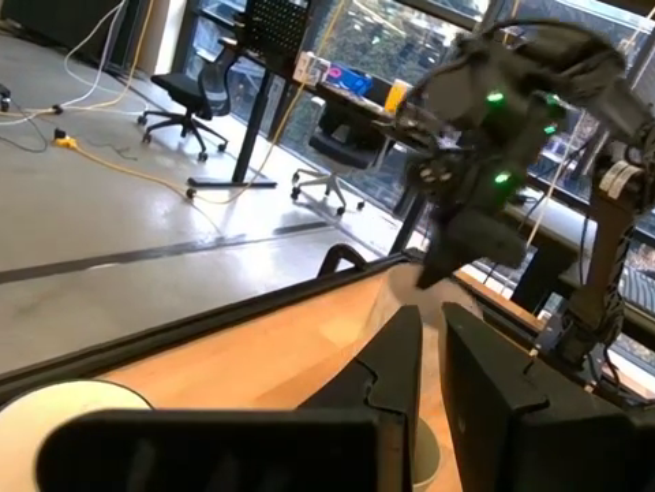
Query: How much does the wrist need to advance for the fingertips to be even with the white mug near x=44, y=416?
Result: About 10.3 cm
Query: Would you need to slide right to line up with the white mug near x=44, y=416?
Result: No
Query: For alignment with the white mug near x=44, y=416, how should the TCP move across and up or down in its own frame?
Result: 20.5 cm left, then 11.7 cm down
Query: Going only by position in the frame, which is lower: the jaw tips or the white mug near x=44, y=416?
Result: The white mug near x=44, y=416
